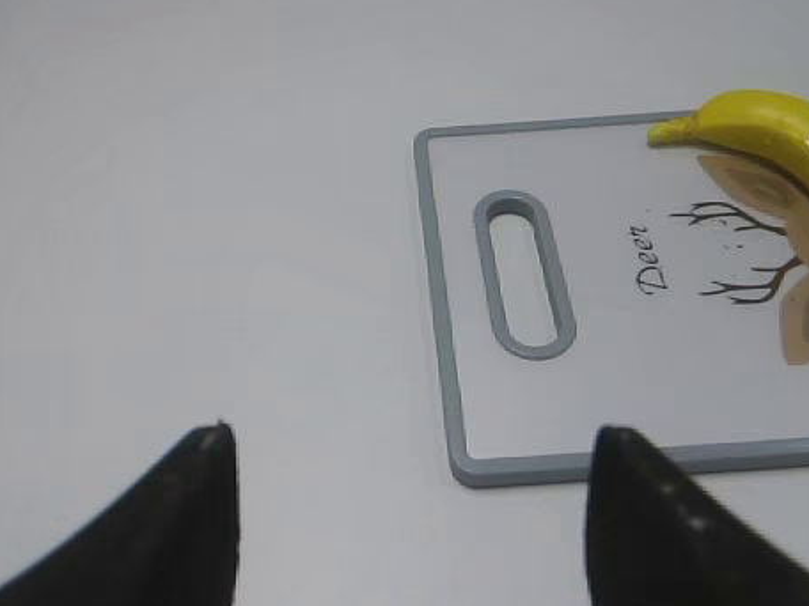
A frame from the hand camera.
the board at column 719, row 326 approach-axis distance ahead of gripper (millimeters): 275
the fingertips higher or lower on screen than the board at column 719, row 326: lower
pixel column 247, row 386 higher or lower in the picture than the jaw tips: higher
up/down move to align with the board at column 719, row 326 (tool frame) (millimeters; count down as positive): 101
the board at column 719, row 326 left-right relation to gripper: right
